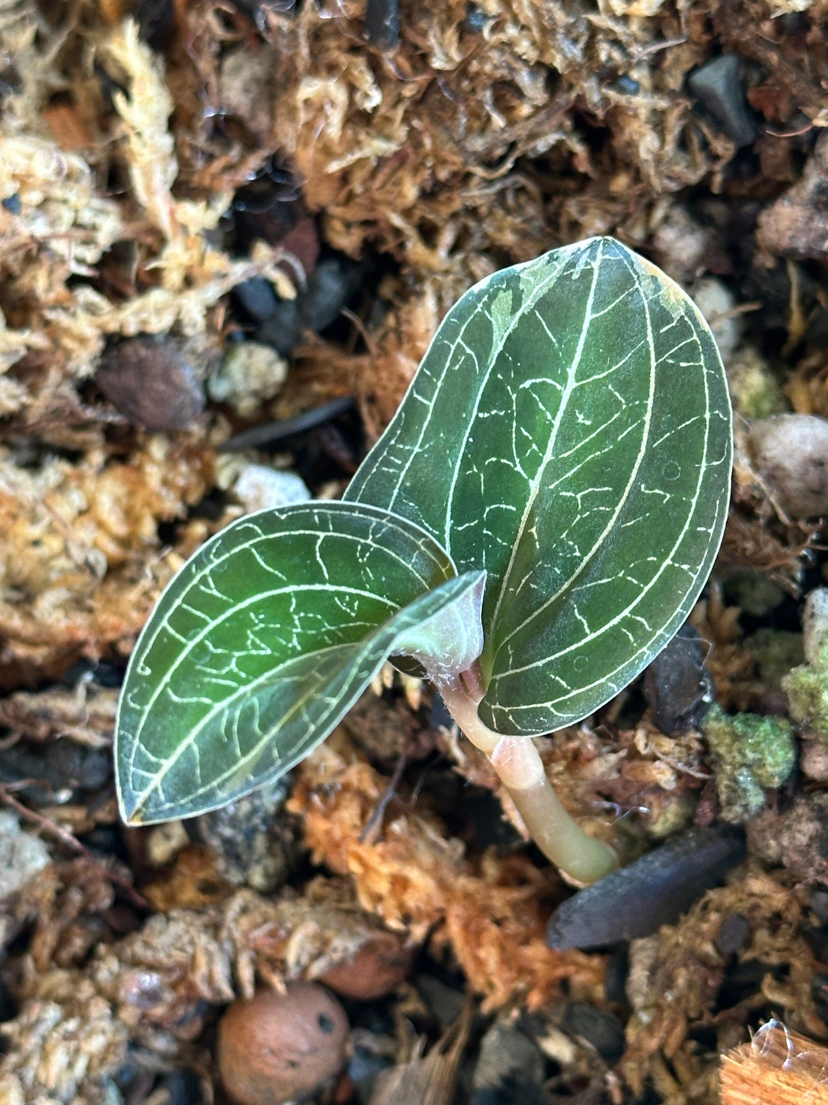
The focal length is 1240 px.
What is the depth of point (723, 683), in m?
0.094
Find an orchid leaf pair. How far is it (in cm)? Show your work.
Location: (456, 538)
Endpoints: (120, 790), (717, 352)
Size in pixels = √((717 − 120)² + (790 − 352)²) = 740 px
Physical size ≈ 4.6 cm
Distance = focal length × physical size ÷ size in pixels = 1240 × 4.6 ÷ 740 = 7.7 cm
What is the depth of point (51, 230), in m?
0.097
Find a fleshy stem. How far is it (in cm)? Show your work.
Location: (529, 787)
Endpoints: (447, 679), (595, 879)
Size in pixels = √((595 − 447)² + (879 − 679)²) = 249 px
Physical size ≈ 1.7 cm
Distance = focal length × physical size ÷ size in pixels = 1240 × 1.7 ÷ 249 = 8.5 cm
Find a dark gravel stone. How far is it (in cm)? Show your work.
Location: (646, 890)
Endpoints: (549, 945), (743, 836)
Size in pixels = √((743 − 549)² + (945 − 836)²) = 223 px
Physical size ≈ 1.6 cm
Distance = focal length × physical size ÷ size in pixels = 1240 × 1.6 ÷ 223 = 8.9 cm
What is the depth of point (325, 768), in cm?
10.4
